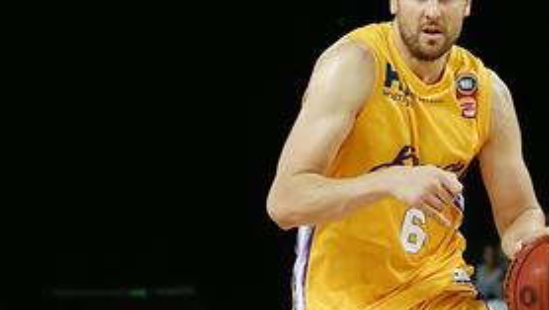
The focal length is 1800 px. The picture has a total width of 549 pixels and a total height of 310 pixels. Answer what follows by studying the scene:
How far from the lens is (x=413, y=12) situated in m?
4.93

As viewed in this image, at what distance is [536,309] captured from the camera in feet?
15.3

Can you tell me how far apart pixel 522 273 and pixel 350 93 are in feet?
2.19

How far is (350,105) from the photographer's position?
4.85m

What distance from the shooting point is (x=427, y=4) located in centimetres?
492

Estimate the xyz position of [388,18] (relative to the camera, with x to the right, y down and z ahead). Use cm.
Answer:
(118, -141, 1872)

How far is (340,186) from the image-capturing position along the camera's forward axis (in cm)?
456

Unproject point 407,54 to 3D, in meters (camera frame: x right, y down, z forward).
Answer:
(0.37, -0.28, 5.03)

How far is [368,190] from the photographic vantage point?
447 cm

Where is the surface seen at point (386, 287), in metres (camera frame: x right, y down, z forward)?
(0.31, 0.37, 5.03)

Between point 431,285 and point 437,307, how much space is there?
7 cm

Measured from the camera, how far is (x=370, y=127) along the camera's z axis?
4.95m

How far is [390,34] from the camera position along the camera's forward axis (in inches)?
201

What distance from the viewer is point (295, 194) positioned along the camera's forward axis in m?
4.65
